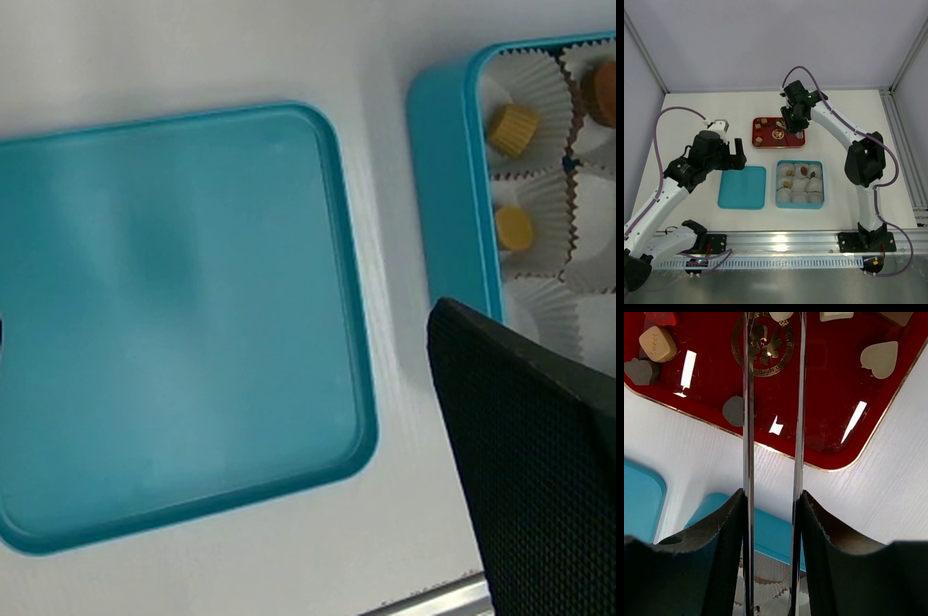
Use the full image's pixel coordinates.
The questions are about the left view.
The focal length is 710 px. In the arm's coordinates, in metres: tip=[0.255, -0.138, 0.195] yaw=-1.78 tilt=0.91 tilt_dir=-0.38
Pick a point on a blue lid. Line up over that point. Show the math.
Blue lid: pixel (158, 308)
Where the gripper would land: (131, 276)
Offset right in the image ≈ 0.012 m
Offset up in the image ≈ -0.015 m
Image right, in the arm's axes = (cos(yaw), sin(yaw)) = (cos(-1.78), sin(-1.78)) = (-0.208, -0.978)
Image up, in the arm's axes = (-sin(yaw), cos(yaw)) = (0.978, -0.208)
Move = offset right × image right + offset up × image up = 0.012 × (-0.208, -0.978) + (-0.015) × (0.978, -0.208) = (-0.017, -0.009) m
New position = tip + move = (0.255, -0.138) + (-0.017, -0.009) = (0.238, -0.147) m
Distance to move = √((-0.017)² + (-0.009)²) = 0.019 m
Lined up before the move (within 0.02 m)? 0.019 < 0.02, so yes
